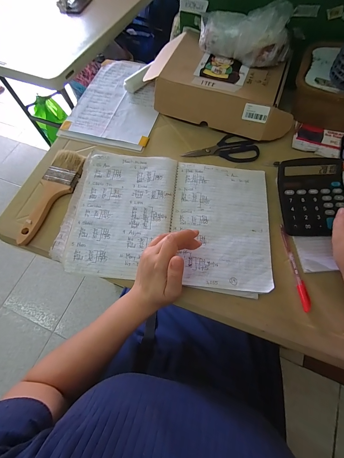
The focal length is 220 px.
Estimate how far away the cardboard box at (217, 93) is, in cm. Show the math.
Edges: (146, 72), (293, 119)
True size across the view ≈ 36.4 cm
Size in pixels = √((293 - 146)² + (119 - 72)²) = 154 px
Depth = focal length · true size / size in pixels = 220 · 36.4 / 154 = 52.0 cm
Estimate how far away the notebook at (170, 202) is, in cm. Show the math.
Edges: (49, 251), (273, 277)
True size across the view ≈ 42.4 cm
Size in pixels = √((273 - 49)² + (277 - 251)²) = 226 px
Depth = focal length · true size / size in pixels = 220 · 42.4 / 226 = 41.3 cm
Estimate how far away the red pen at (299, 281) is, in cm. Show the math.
Edges: (280, 226), (309, 312)
True size across the view ≈ 15.7 cm
Size in pixels = √((309 - 280)² + (312 - 226)²) = 91 px
Depth = focal length · true size / size in pixels = 220 · 15.7 / 91 = 38.0 cm
